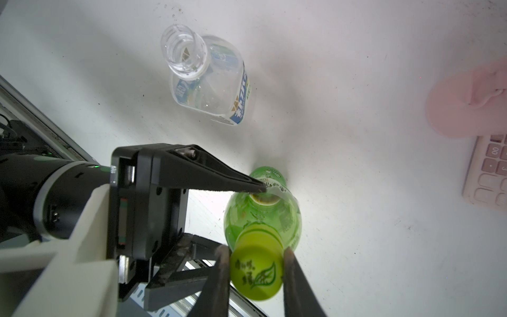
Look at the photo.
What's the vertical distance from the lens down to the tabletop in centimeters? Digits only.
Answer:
31.2
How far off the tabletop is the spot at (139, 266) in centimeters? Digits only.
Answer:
19.3
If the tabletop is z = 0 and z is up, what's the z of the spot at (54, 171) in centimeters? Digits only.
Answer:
19.6
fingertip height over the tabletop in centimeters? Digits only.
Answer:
22.0
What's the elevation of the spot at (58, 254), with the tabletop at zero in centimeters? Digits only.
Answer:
24.9
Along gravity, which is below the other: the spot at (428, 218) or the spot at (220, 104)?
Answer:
spot at (428, 218)
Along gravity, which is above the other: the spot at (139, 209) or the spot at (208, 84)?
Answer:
spot at (139, 209)
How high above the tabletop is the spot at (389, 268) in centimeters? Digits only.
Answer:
0.0
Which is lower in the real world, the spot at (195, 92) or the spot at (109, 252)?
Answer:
spot at (195, 92)
